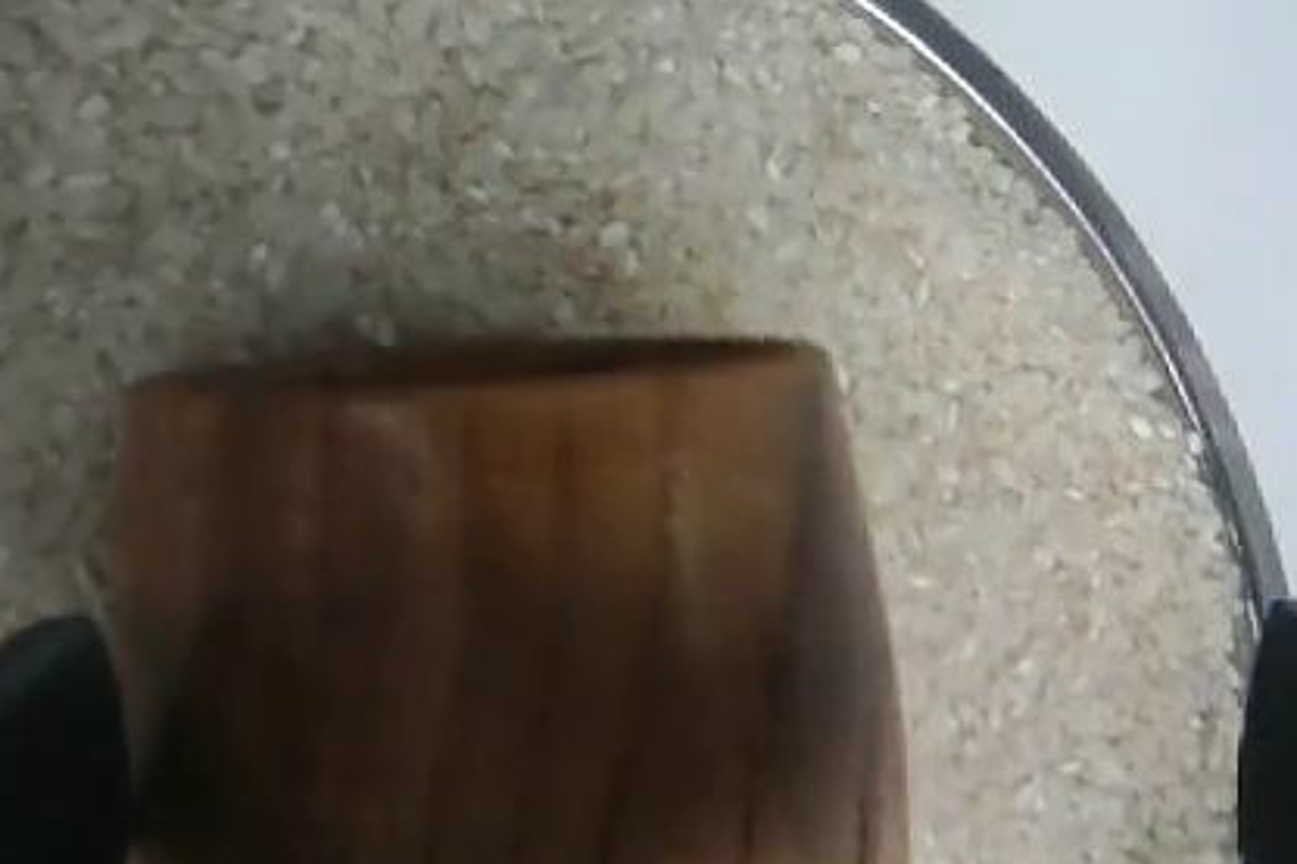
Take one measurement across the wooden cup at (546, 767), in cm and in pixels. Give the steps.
Physical size ~ 6.1 cm
Edges: (151, 767), (902, 767)
Size in the image = 902 - 151 = 751 px
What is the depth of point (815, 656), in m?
0.121
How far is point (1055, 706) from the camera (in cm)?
22.0
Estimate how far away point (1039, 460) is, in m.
0.227
